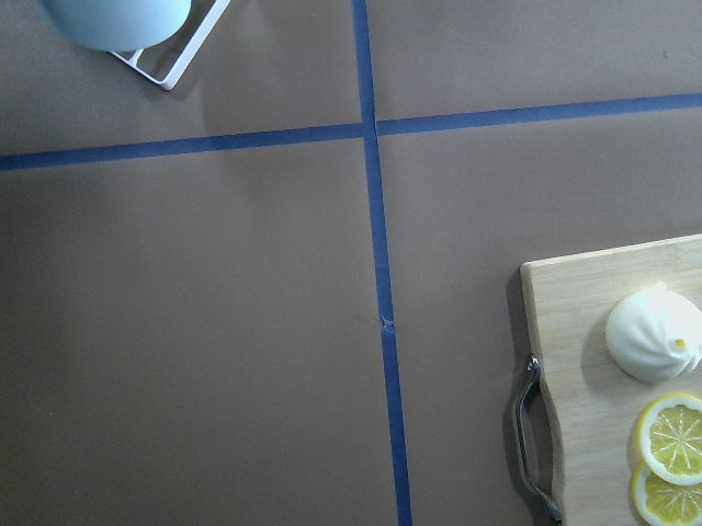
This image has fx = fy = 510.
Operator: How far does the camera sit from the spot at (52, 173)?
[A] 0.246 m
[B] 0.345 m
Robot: B
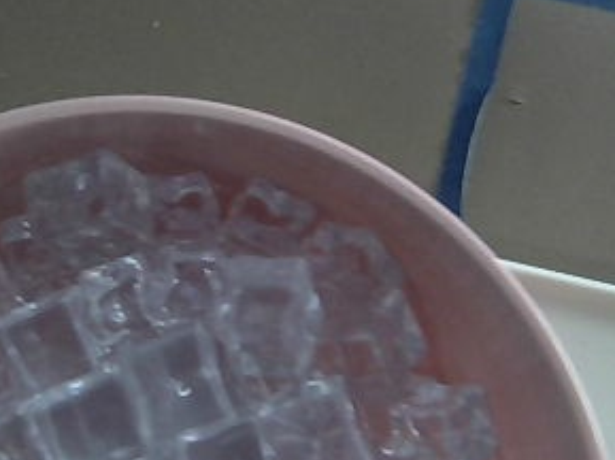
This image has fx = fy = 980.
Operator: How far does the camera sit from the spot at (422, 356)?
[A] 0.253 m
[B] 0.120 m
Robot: A
